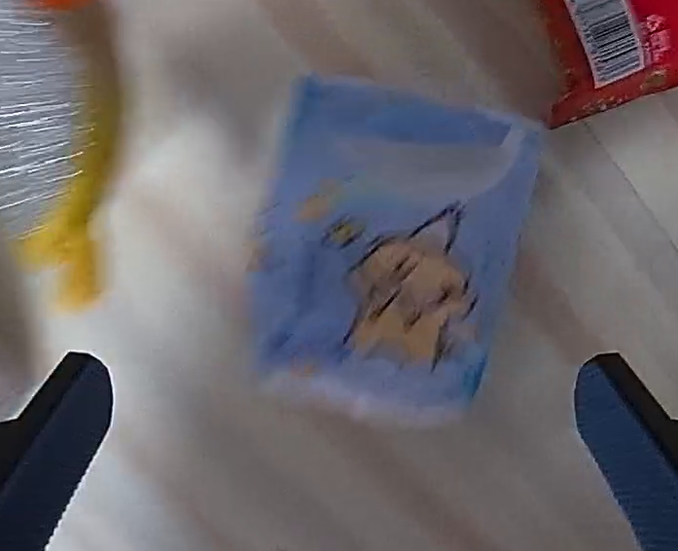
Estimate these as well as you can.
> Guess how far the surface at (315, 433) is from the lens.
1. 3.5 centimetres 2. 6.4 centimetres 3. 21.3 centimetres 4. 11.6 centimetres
3
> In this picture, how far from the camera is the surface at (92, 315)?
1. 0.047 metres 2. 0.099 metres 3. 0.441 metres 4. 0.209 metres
4
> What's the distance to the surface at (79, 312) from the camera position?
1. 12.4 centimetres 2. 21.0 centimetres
2
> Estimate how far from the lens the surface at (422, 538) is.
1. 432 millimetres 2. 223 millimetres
2
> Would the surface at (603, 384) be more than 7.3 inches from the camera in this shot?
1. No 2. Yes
1
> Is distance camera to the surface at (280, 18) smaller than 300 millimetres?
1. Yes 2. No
1
